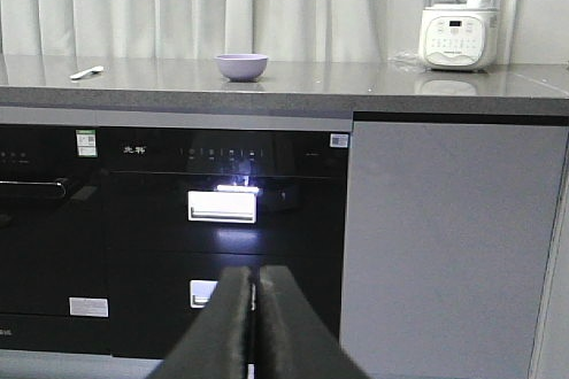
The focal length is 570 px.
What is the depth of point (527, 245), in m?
1.32
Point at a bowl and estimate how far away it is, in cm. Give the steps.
Pixel: (246, 67)
Edges: (218, 67), (264, 67)
Apparent size = 264 - 218 = 46 px
Physical size ≈ 11.1 cm
Distance from the camera = focal length · physical size / apparent size = 570 · 11.1 / 46 = 137.5 cm
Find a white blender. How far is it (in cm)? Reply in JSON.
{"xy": [458, 40], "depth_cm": 154.0}
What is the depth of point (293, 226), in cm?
136.3
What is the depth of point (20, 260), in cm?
144.4
